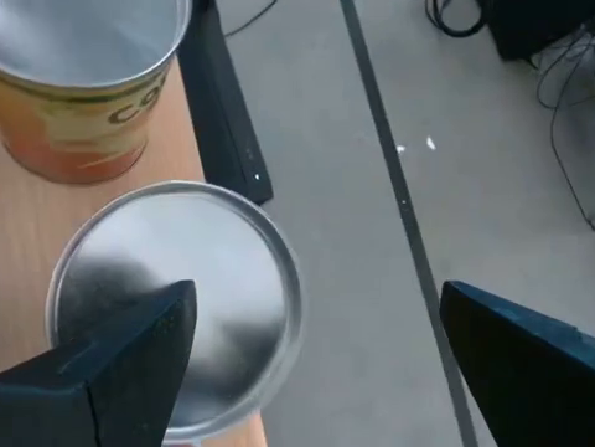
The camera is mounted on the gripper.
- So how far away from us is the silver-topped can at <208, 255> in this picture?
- Approx. 11.8 centimetres.
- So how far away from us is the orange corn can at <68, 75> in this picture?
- Approx. 10.9 centimetres.
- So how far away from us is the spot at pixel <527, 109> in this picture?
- Approx. 203.4 centimetres.
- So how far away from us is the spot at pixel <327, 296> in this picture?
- Approx. 132.7 centimetres.
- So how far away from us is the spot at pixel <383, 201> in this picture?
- Approx. 152.0 centimetres.
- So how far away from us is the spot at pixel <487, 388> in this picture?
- Approx. 8.9 centimetres.
